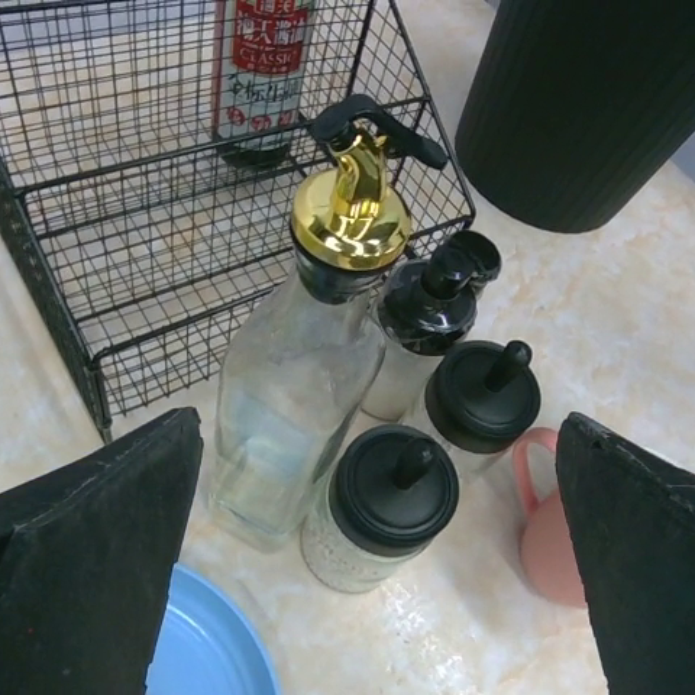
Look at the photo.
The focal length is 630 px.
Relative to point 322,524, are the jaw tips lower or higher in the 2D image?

The jaw tips are higher in the 2D image.

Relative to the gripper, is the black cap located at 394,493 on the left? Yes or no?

no

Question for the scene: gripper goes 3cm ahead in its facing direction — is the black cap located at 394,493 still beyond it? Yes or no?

yes

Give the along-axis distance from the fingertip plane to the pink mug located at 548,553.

6.5cm or so.

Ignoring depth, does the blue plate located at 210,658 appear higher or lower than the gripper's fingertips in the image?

In the image, the blue plate located at 210,658 appears lower than the gripper's fingertips.

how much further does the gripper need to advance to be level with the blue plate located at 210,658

Approx. 0.7cm.

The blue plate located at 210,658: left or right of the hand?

Left!

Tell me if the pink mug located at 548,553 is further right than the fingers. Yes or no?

yes

